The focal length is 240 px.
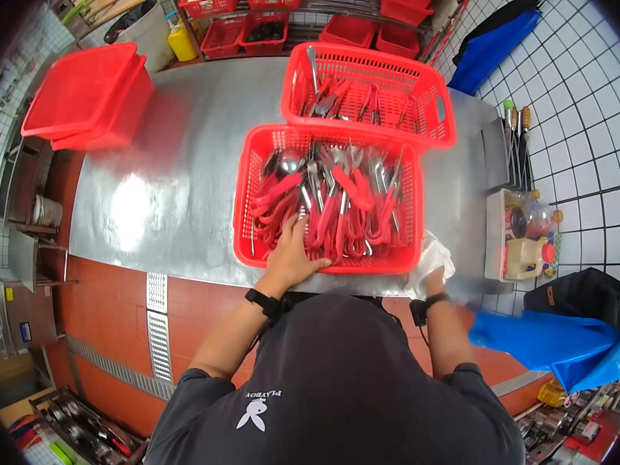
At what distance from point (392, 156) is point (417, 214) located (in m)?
0.173

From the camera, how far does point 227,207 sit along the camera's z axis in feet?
2.143

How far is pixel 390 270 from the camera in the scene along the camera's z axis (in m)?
0.519

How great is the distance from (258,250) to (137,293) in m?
1.485

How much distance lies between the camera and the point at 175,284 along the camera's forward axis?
56.31 inches

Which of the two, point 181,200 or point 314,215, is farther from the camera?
point 181,200

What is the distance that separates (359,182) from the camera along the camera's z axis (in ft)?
1.594

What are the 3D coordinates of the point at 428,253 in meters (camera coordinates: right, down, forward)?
(0.303, 0.051, 0.555)

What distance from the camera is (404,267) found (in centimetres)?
51.8

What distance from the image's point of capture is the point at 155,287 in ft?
4.705

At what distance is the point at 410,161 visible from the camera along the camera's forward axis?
1.826ft

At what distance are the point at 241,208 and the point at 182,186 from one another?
280 millimetres

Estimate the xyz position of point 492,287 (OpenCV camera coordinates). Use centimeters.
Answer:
(67.6, 20.0, 67.4)

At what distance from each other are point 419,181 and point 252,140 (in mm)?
419

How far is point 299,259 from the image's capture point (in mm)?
455

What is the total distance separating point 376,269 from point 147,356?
1909 millimetres

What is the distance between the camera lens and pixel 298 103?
0.612 metres

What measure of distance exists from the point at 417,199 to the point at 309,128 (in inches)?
12.31

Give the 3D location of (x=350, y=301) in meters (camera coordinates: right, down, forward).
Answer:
(0.078, 0.134, 0.444)
